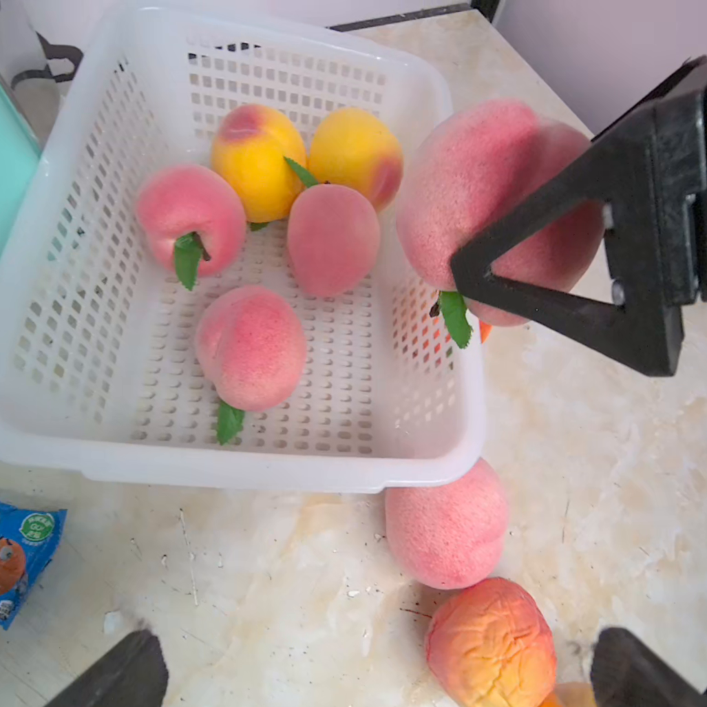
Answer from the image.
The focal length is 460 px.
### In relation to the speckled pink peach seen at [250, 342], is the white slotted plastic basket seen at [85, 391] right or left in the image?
Left.

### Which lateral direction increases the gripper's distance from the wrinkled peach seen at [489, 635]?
Left.

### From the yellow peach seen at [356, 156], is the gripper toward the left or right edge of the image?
Right.

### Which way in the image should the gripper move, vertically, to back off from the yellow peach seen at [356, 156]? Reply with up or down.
Down.

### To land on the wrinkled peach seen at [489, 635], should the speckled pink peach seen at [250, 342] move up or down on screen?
Down.

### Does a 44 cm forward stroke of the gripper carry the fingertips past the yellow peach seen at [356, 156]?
Yep.

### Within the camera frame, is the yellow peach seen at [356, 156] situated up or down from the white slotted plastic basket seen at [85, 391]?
Up.

